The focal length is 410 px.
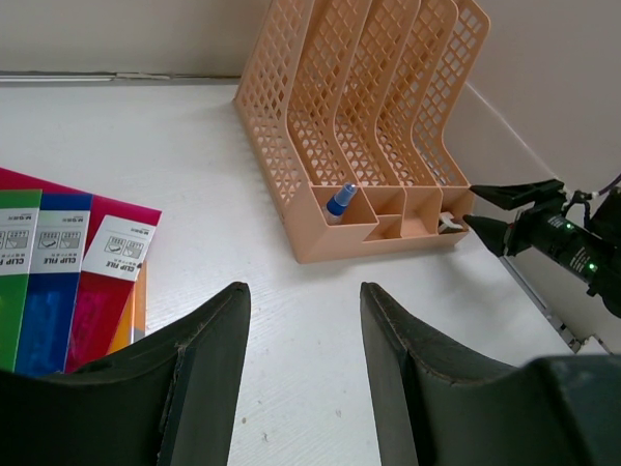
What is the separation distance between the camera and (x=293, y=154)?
1.764 feet

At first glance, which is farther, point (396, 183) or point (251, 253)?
point (396, 183)

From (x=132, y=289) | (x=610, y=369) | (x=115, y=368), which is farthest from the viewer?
(x=132, y=289)

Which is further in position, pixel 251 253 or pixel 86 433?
pixel 251 253

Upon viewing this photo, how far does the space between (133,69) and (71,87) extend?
0.352 ft

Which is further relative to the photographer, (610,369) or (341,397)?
(341,397)

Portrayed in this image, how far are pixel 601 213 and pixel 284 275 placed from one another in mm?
398

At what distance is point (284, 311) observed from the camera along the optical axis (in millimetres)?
492

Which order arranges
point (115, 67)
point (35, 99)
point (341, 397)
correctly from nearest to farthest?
point (341, 397) < point (35, 99) < point (115, 67)

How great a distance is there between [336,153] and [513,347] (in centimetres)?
42.6

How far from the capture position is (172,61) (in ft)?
2.154

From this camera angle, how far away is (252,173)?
60.3cm

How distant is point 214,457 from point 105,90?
0.601m

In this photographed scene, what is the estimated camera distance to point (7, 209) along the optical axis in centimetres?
37.3

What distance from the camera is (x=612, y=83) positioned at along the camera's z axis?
623 millimetres

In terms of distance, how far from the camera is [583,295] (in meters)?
0.718

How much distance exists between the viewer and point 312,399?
1.451ft

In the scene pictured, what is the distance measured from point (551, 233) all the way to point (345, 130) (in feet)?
1.294

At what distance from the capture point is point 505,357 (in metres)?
0.596

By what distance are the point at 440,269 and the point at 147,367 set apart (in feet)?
2.093

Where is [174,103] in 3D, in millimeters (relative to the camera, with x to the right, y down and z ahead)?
(-204, -195, 618)

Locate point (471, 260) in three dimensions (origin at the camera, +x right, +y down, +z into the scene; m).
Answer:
(0.286, 0.049, 0.712)

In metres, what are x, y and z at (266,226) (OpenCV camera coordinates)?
(-0.059, -0.009, 0.557)
